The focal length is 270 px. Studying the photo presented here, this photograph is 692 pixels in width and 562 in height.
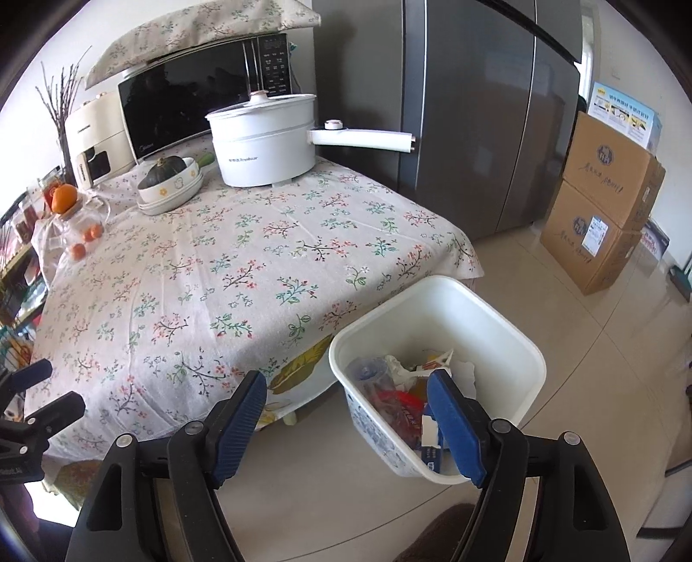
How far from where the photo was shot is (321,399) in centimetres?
51.7

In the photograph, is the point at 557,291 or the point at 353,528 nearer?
the point at 353,528

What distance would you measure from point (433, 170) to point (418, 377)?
444 mm

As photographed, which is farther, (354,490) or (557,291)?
(557,291)

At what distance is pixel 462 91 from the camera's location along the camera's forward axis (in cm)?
39.4

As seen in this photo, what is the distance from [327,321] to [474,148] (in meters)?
0.573

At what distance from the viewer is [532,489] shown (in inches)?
13.92

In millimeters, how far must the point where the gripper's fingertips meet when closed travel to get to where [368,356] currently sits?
233

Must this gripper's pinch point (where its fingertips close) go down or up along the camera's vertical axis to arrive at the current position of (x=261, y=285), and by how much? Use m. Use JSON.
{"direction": "up", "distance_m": 0.059}

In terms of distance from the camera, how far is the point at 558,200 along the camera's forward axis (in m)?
0.724

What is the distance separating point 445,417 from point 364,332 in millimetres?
250

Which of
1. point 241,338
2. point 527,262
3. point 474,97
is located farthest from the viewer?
point 527,262

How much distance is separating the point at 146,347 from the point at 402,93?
0.636m

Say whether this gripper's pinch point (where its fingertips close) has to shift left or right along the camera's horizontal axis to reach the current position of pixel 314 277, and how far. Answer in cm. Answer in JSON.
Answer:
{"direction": "left", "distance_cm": 4.0}

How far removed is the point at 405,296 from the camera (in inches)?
13.95

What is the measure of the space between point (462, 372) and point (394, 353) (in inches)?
4.76

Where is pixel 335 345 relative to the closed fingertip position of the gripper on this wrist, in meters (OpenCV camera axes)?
(-0.015, 0.010, 0.174)

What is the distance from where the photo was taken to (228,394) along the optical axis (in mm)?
254

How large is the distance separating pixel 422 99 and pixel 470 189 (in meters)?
0.304

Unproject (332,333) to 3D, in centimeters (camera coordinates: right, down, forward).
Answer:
(-1.9, 3.5, 31.8)

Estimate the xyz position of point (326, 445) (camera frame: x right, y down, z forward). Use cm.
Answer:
(-4.1, 27.1, 45.7)

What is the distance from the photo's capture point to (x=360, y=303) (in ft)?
1.015

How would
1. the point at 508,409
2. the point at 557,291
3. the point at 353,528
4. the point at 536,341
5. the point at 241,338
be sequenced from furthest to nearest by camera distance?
the point at 557,291
the point at 536,341
the point at 353,528
the point at 508,409
the point at 241,338

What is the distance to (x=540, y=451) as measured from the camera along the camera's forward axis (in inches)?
2.37

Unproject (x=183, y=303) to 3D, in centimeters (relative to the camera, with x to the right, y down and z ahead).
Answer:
(-20.6, -0.1, 28.8)

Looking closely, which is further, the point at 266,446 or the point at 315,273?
the point at 266,446

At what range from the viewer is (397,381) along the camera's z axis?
0.397m
